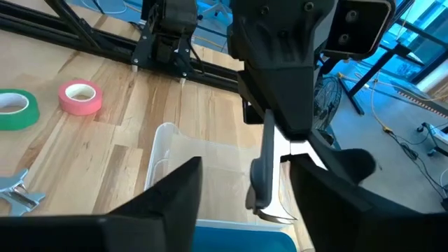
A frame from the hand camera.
How much more forward travel do the fingers need to be level with the remover at (20, 198)? 11.7 cm
Operator question: how far should I jog the arm left/right and up/down to center on the remover at (20, 198)? 25.2 cm to the left / 11.5 cm down
